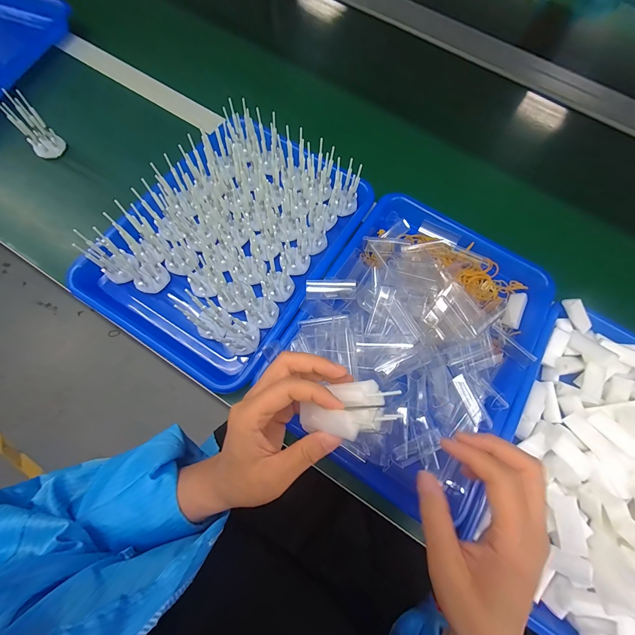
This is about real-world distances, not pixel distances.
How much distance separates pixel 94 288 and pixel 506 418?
498mm

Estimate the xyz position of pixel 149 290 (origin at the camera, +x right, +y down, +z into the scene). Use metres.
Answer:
(-0.202, -0.033, 0.353)

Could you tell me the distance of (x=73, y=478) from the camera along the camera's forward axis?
281mm

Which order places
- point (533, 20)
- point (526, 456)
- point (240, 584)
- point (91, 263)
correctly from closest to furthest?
point (526, 456), point (240, 584), point (91, 263), point (533, 20)

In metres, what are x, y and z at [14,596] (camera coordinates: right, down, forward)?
(-0.175, 0.161, 0.170)

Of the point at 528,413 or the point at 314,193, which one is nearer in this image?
the point at 528,413

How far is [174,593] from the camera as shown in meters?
0.18

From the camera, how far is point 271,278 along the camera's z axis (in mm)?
363

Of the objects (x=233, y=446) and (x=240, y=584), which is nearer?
(x=233, y=446)

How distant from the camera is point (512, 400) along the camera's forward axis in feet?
1.04

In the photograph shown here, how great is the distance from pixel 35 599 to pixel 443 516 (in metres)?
0.26

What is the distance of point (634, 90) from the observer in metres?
1.08

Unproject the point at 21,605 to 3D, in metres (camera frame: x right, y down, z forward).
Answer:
(-0.167, 0.163, 0.166)

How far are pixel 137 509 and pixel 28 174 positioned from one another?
19.21 inches

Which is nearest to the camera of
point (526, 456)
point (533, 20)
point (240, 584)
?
point (526, 456)

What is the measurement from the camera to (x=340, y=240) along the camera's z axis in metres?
0.38

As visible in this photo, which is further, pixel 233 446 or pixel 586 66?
pixel 586 66

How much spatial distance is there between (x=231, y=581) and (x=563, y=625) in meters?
0.31

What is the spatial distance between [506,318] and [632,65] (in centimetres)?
145.4

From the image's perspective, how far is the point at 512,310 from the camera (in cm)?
36.5

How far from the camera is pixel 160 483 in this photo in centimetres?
24.6

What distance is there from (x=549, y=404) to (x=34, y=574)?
47.1 cm

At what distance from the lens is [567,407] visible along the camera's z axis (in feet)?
1.07
